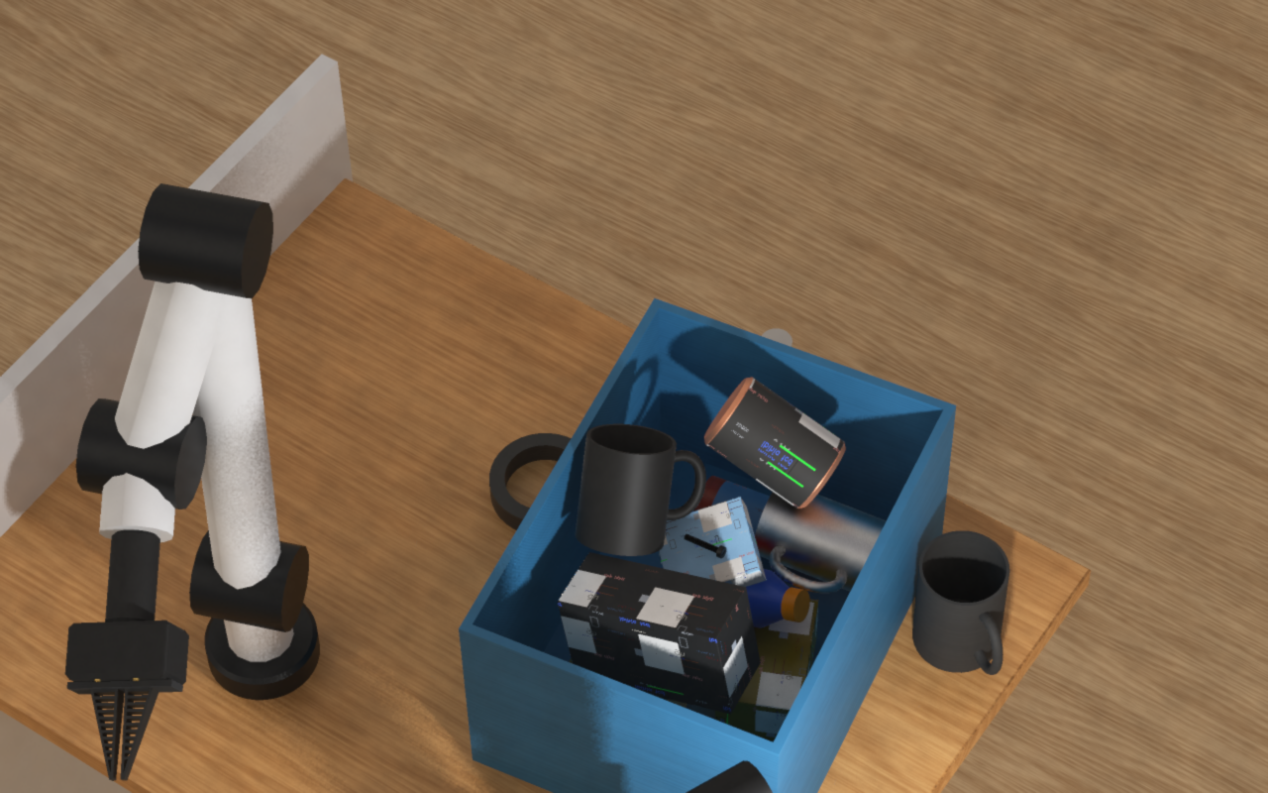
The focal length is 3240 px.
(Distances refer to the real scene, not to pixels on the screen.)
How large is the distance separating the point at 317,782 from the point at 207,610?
0.19 m

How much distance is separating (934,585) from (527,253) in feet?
5.18

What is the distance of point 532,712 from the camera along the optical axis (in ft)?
9.32

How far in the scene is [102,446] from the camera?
268.9 cm

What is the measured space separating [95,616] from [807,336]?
5.119 feet

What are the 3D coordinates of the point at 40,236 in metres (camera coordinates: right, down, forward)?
(-0.830, -0.224, 4.529)

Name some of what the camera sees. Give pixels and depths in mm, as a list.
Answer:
- bolt (717,550): 2899 mm

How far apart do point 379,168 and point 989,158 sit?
0.86m

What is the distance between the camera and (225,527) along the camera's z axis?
283.4cm

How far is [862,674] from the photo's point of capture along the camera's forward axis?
2.94m

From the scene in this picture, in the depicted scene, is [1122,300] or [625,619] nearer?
[625,619]

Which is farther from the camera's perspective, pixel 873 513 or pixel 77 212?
pixel 77 212

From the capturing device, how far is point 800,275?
14.656 feet

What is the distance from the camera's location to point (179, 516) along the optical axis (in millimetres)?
3129

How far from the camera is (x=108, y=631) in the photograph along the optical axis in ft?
8.73

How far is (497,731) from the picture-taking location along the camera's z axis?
2896 millimetres

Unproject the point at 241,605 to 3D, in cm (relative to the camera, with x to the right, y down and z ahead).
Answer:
(-35.1, 18.7, 289.9)

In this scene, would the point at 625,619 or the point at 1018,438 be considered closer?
the point at 625,619
